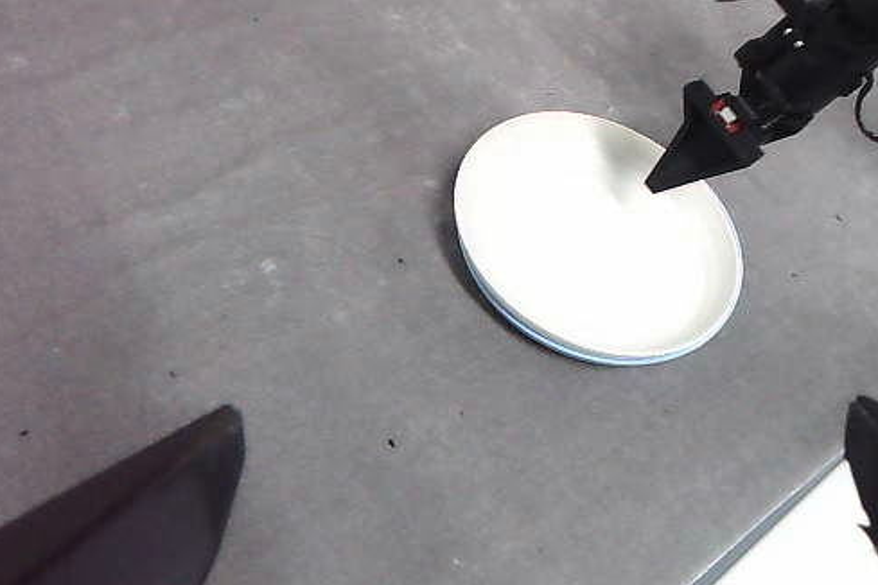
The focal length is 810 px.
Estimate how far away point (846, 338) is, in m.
0.574
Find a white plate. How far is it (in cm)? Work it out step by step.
Pixel: (616, 273)
Endpoints: (476, 142), (709, 338)
Size in the image = √((709 - 476)² + (338 - 142)²) = 304 px
Physical size ≈ 20.0 cm
Distance = focal length × physical size / size in the image = 810 × 20.0 / 304 = 53.3 cm
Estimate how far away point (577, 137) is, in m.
0.600
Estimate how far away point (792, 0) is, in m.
0.476
